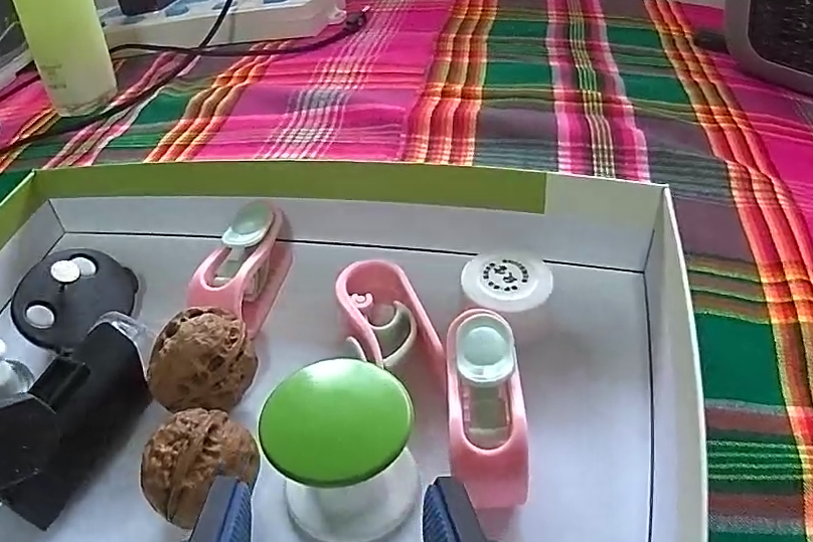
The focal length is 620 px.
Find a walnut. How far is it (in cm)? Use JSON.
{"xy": [192, 448], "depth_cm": 14.0}
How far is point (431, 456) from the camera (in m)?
0.16
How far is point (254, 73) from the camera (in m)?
0.34
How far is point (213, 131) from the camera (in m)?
0.30
